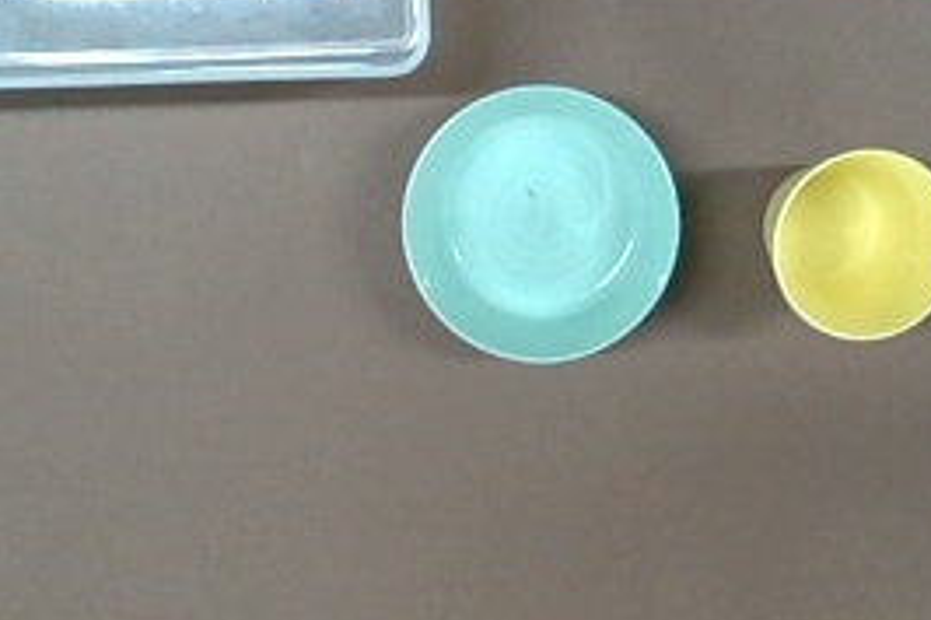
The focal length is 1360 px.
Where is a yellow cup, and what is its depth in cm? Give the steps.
Position in the image: (859, 236)
Edge pixels: (837, 156), (896, 335)
Apparent size = √((896 − 837)² + (335 − 156)²) = 188 px
Physical size ≈ 8.0 cm
Distance from the camera = focal length × physical size / apparent size = 1360 × 8.0 / 188 = 57.9 cm
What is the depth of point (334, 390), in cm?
63.7
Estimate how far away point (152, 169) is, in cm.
62.3
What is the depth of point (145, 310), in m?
0.63
